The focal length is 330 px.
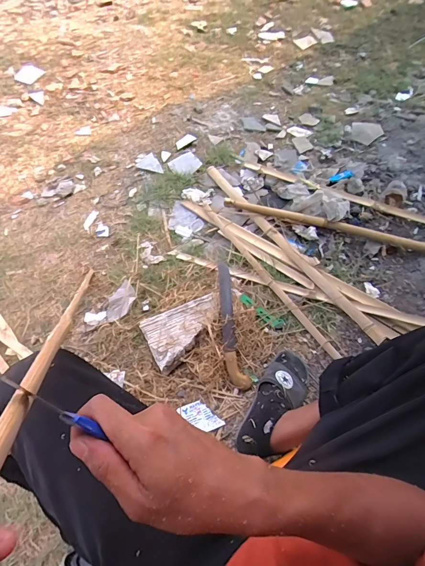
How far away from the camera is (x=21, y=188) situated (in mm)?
1209

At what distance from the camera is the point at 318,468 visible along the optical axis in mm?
428

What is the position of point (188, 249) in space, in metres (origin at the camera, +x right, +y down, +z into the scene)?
(-0.076, -0.104, 1.028)

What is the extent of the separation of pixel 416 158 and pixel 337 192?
1.453 ft

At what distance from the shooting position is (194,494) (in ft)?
0.699

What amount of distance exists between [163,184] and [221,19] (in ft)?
4.697

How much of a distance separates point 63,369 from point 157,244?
26.28 inches

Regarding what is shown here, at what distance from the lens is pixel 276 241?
99.0cm

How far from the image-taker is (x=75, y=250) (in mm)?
1047

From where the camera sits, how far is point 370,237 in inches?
39.51

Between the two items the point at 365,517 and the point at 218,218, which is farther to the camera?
the point at 218,218

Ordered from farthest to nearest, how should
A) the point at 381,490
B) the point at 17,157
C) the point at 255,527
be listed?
the point at 17,157 > the point at 381,490 > the point at 255,527

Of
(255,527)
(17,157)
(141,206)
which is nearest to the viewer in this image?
(255,527)

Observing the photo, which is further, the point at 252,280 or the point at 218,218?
the point at 218,218

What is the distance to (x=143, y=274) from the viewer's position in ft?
3.177

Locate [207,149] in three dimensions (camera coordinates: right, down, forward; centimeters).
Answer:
(-1.9, -51.7, 126.6)

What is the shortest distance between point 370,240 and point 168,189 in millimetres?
691

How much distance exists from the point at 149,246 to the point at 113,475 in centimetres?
88.2

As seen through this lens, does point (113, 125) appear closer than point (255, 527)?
No

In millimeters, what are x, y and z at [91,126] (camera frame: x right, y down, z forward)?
(-521, -673, 1407)

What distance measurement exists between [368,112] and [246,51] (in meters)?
0.767

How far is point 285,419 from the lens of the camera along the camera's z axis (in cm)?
60.8

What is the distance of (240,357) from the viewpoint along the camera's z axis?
824 mm
